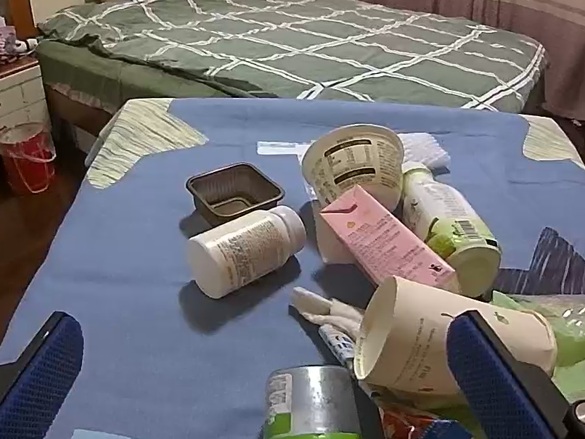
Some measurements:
### Sanity check: how long is the white pill bottle located at <244, 251> really? [centimetres] Format: JSON
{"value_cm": 9}

### Which one's further back, the brown tray or the paper cup? Format: JSON
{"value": "brown tray"}

### As seen in the photo, which lies farther from the camera: the tub or the red bucket? Format: JSON
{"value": "red bucket"}

### Can you see whether the blue cloth table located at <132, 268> or the grey-green can is farther from the camera? Format: JSON
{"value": "blue cloth table"}

### The blue cloth table from the green drink bottle located at <450, 221>, distance? [centimetres] Format: JSON
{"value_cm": 25}

### Given the green checked bed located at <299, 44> and the pink carton, return the one closer to the camera. Format: JSON
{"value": "pink carton"}

### how far away is the white pill bottle located at <244, 251> from the camera in this shot
[centimetres] Format: JSON
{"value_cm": 31}

### Can you tell how far the green drink bottle located at <450, 221> is from the camera? [centimetres] Format: JSON
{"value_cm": 31}

